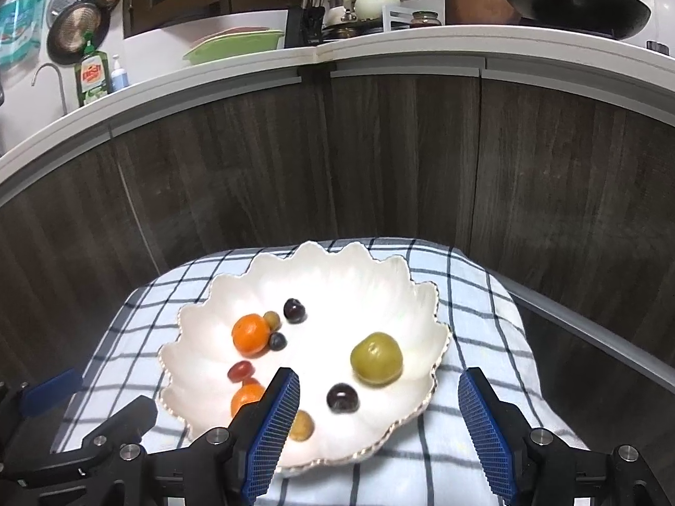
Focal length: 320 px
1. I'm curious, is the green plum seen at (x=375, y=358) wider than 2 cm?
(1) No
(2) Yes
(2) Yes
2. When the oranges is moved to the green plum seen at (x=375, y=358), does it go right or left in the photo?
(1) right
(2) left
(1) right
3. Measured from the camera's view, what's the offset of the dark plum seen at (x=343, y=397) from the oranges seen at (x=249, y=334) in left/right, up/down and forward/back?
(1) right: 10.6 cm, down: 4.6 cm, back: 5.3 cm
(2) left: 10.6 cm, down: 4.6 cm, back: 5.3 cm
(3) left: 10.6 cm, up: 4.6 cm, back: 5.3 cm
(4) right: 10.6 cm, up: 4.6 cm, back: 5.3 cm
(1) right: 10.6 cm, down: 4.6 cm, back: 5.3 cm
